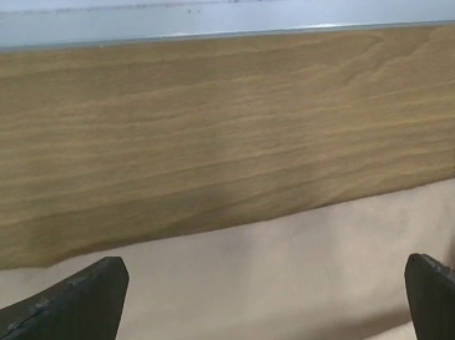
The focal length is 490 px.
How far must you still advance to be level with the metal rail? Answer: About 20.3 cm.
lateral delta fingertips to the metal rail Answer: Left by 1.6 cm.
